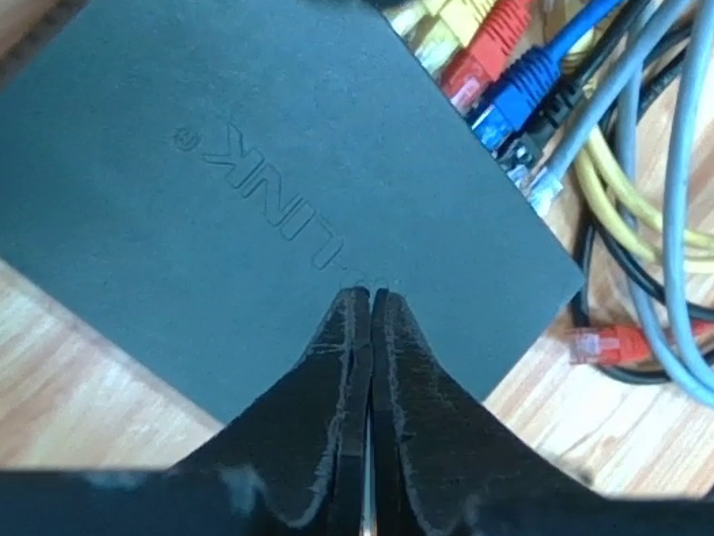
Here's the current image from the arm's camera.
Input: Estimate the camera's range to the surface at x=253, y=316.
1. 0.118 metres
2. 0.219 metres
Output: 2. 0.219 metres
Input: The surface at x=113, y=226 and the surface at x=573, y=283: how much farther off is the second one?
1. 0.072 metres
2. 0.045 metres
Output: 1. 0.072 metres
Input: Does the blue plug at x=522, y=89 lie beyond 0.098 metres of the camera?
1. Yes
2. No
Output: 1. Yes
Input: Can you measure the surface at x=113, y=226 to the blue plug at x=522, y=89?
1. 0.248 metres
2. 0.119 metres
Output: 2. 0.119 metres
